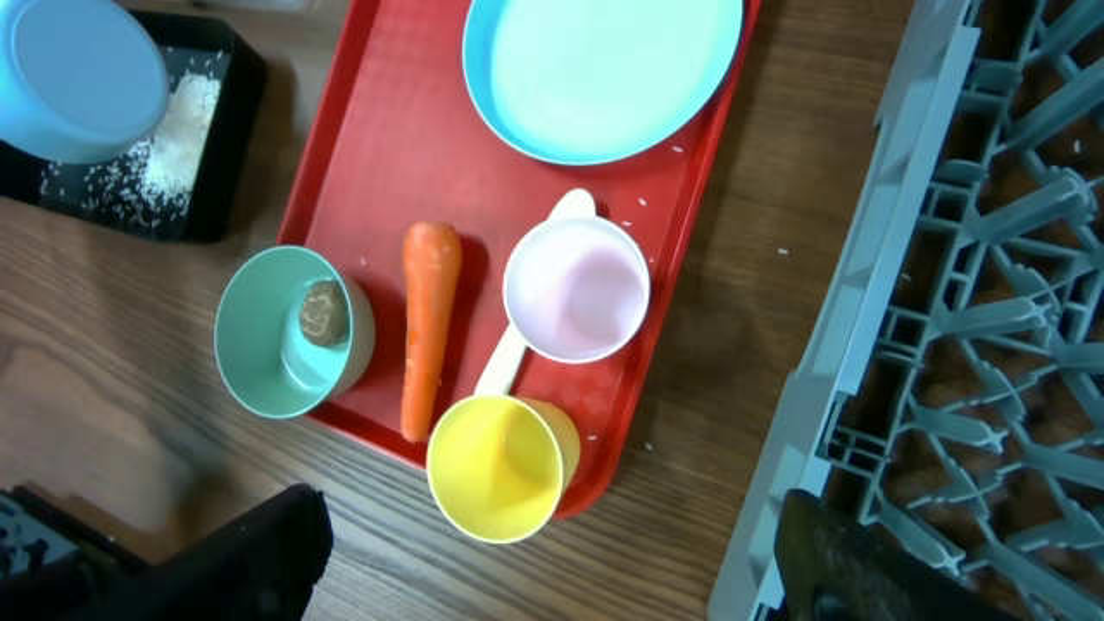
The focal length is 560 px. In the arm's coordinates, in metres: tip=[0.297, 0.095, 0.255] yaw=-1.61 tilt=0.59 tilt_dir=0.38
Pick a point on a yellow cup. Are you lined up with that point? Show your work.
Yellow cup: at (504, 440)
Going straight down, the gripper lands at: (661, 409)
Offset right in the picture ≈ -0.096 m
Offset up in the picture ≈ -0.021 m
Picture right, in the arm's axes = (cos(yaw), sin(yaw)) = (cos(-1.61), sin(-1.61)) = (-0.039, -0.999)
Picture up, in the arm's axes = (-sin(yaw), cos(yaw)) = (0.999, -0.039)
Move = offset right * picture right + offset up * picture up = -0.096 * (-0.039, -0.999) + (-0.021) * (0.999, -0.039) = (-0.017, 0.097) m
Target = tip + move = (0.297, 0.095) + (-0.017, 0.097) = (0.280, 0.192) m
Distance to move = sqrt((-0.017)^2 + 0.097^2) = 0.098 m
Lined up (within 0.02 m)? 0.098 >= 0.02, so no
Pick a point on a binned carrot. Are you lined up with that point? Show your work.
Binned carrot: at (432, 242)
Going straight down, the gripper lands at: (661, 409)
Offset right in the picture ≈ -0.140 m
Offset up in the picture ≈ 0.106 m
Picture right, in the arm's axes = (cos(yaw), sin(yaw)) = (cos(-1.61), sin(-1.61)) = (-0.039, -0.999)
Picture up, in the arm's axes = (-sin(yaw), cos(yaw)) = (0.999, -0.039)
Move = offset right * picture right + offset up * picture up = -0.140 * (-0.039, -0.999) + 0.106 * (0.999, -0.039) = (0.111, 0.136) m
Target = tip + move = (0.297, 0.095) + (0.111, 0.136) = (0.408, 0.231) m
Distance to move = sqrt(0.111^2 + 0.136^2) = 0.176 m
Lined up (within 0.02 m)? 0.176 >= 0.02, so no
